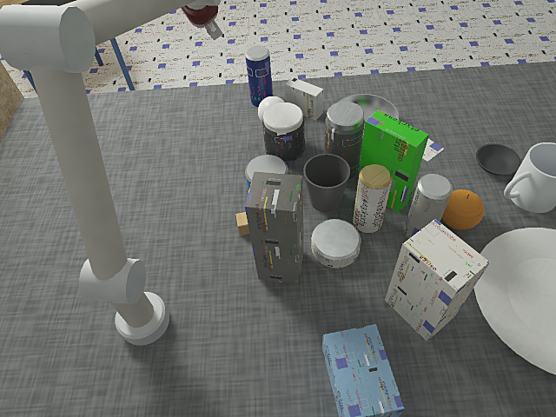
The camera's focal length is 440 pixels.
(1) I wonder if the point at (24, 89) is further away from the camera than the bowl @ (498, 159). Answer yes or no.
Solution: yes
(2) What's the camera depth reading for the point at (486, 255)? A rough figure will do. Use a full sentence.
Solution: In this image, the depth of the point at (486, 255) is roughly 743 mm.
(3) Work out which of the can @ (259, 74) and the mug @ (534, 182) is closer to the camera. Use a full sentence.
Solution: For the can @ (259, 74) versus the mug @ (534, 182), closer to the camera is the mug.
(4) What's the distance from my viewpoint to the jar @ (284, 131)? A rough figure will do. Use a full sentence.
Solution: Measured from the camera, the jar @ (284, 131) is 845 mm away.
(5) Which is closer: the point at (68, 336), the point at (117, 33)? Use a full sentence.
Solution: Between the point at (68, 336) and the point at (117, 33), the lens is nearest to the point at (117, 33).
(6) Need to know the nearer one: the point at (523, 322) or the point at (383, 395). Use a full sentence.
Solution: Comparing how far the point at (523, 322) and the point at (383, 395) are from the camera, the nearer is the point at (383, 395).
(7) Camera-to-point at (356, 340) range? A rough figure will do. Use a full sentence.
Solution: The point at (356, 340) sits 622 mm from the camera.
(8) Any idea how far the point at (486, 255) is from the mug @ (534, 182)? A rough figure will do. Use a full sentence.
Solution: The estimated distance from the mug @ (534, 182) to the point at (486, 255) is 157 mm.
